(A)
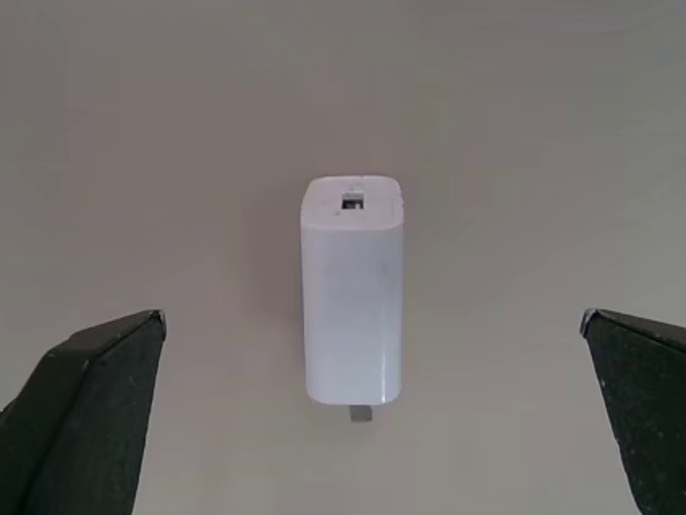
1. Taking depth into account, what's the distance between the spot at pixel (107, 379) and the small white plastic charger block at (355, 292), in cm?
Approximately 8cm.
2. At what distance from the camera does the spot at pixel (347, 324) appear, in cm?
That's 15cm.
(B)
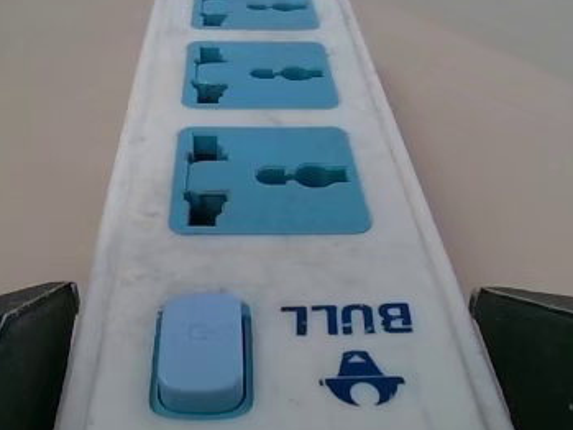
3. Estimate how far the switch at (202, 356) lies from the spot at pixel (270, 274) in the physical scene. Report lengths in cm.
That's roughly 2cm.
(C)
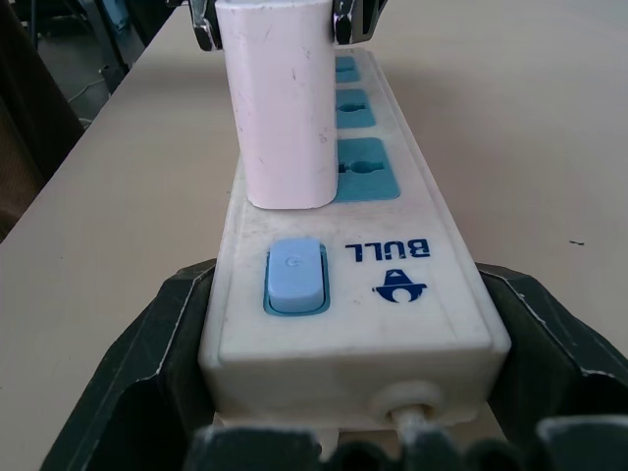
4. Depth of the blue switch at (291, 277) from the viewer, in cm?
Close to 7cm.
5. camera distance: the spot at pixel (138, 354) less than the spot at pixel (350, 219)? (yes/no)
yes
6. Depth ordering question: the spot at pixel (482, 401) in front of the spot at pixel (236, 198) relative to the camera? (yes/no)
yes
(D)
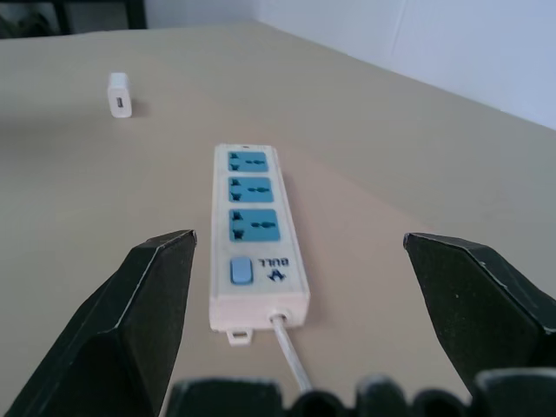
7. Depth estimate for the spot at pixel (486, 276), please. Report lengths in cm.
Somewhere near 7cm.
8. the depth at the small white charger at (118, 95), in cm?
It's roughly 39cm from the lens.
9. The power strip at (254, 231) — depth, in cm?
That's 23cm.
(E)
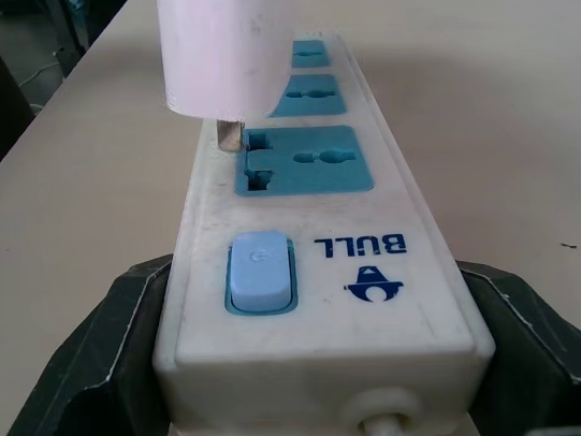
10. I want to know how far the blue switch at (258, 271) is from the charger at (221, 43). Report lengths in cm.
Estimated: 4cm.
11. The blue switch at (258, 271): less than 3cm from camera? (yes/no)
no
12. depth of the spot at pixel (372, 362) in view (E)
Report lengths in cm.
7cm from the camera.
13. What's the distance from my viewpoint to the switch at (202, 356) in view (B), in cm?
Approximately 8cm.
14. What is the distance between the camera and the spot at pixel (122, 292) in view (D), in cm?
Depth: 6cm.
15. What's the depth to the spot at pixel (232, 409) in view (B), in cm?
The depth is 7cm.
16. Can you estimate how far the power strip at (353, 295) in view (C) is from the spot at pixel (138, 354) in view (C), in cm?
Best guess: 4cm.
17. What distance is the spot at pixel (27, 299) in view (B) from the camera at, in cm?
It's 8cm away.
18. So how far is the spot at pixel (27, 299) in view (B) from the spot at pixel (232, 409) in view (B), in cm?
About 3cm, straight-line.
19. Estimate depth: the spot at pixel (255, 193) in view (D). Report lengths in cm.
It's 26cm away.
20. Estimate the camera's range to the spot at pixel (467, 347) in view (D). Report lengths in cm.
7cm from the camera.
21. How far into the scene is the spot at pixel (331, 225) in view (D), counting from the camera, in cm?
About 31cm.
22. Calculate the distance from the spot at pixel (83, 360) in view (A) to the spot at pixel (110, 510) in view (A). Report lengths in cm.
Estimated: 2cm.
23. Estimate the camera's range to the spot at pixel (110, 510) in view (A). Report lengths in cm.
About 7cm from the camera.
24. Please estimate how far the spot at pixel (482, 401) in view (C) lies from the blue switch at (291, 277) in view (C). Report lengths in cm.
Roughly 4cm in a straight line.
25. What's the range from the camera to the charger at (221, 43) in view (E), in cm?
Somewhere near 7cm.
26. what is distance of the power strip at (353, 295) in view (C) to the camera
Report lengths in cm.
Somewhere near 7cm.
